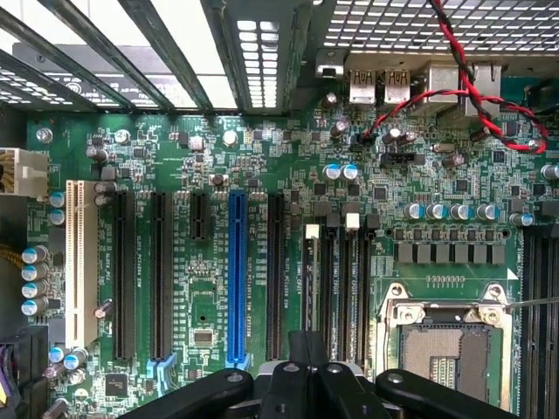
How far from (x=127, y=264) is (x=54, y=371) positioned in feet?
0.216

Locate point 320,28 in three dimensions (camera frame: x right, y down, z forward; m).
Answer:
(0.016, -0.074, 0.135)

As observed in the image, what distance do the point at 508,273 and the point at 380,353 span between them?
86mm

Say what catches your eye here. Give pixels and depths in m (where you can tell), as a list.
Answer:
- red wire (463, 78)
- socket (446, 345): 0.191 m

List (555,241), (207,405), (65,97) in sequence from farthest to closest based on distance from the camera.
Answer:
(555,241) → (65,97) → (207,405)

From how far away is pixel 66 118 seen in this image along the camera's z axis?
0.186 m

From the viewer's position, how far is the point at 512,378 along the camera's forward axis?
19.4 cm

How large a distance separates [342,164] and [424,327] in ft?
0.333

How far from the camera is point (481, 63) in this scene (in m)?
0.160

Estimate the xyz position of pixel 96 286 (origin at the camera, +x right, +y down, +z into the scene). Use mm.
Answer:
(-99, 40, 185)

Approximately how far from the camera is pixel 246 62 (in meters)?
0.120

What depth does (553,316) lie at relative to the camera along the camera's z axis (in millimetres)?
191

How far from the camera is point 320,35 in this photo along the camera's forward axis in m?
0.141

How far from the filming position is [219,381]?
89 millimetres

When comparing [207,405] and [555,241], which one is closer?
[207,405]

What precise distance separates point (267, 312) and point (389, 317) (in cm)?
6.8

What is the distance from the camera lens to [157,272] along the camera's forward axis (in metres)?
0.179

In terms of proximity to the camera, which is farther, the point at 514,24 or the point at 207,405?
the point at 514,24
